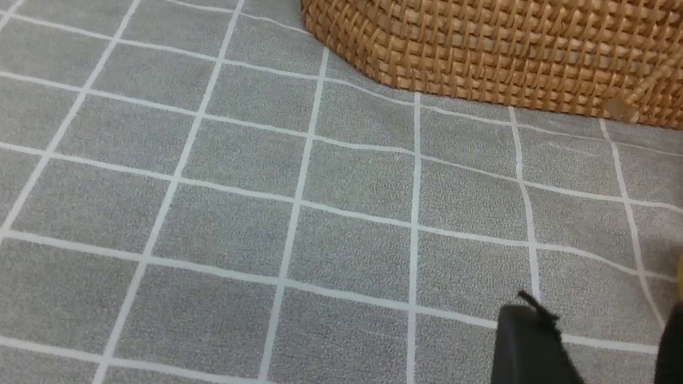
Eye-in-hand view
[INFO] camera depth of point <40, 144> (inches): 10.4
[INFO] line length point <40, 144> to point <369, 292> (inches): 5.5
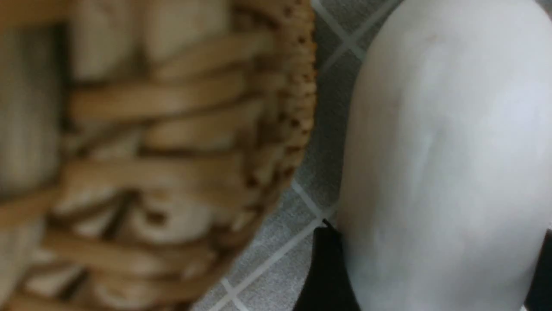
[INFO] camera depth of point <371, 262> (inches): 4.1
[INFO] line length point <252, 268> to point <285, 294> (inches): 0.7
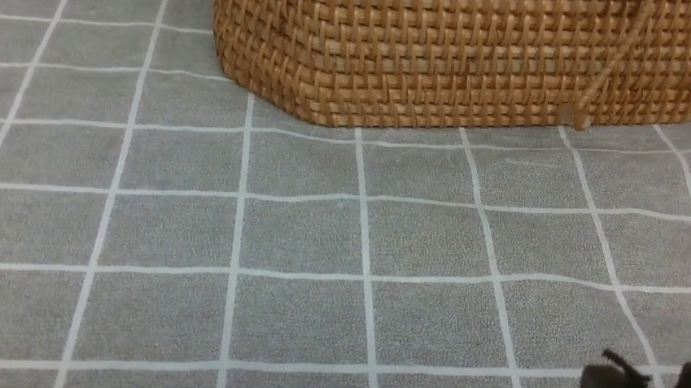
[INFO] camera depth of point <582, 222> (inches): 11.8
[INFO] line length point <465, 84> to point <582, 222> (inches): 3.1
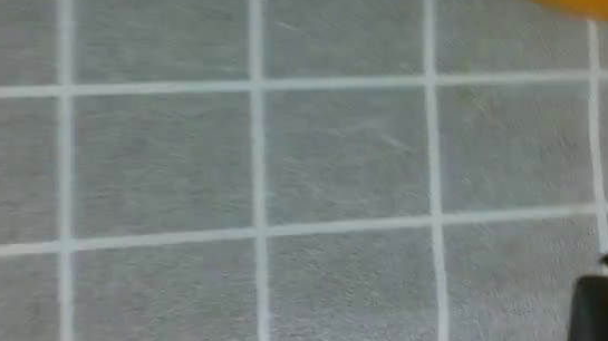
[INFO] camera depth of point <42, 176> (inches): 10.4
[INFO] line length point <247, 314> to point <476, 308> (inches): 2.5
